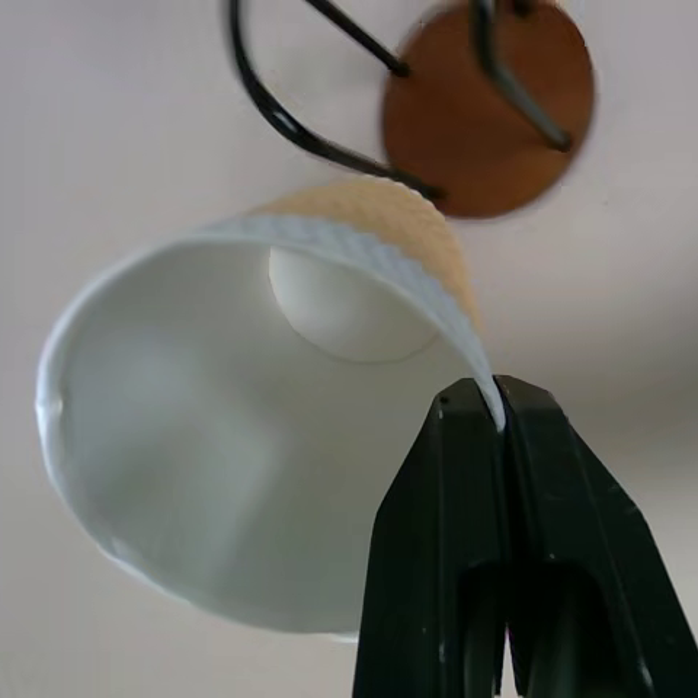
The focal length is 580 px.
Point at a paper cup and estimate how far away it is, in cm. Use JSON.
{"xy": [239, 381], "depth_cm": 13.0}
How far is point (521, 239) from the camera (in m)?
0.278
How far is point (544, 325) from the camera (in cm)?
28.0
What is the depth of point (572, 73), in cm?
25.0
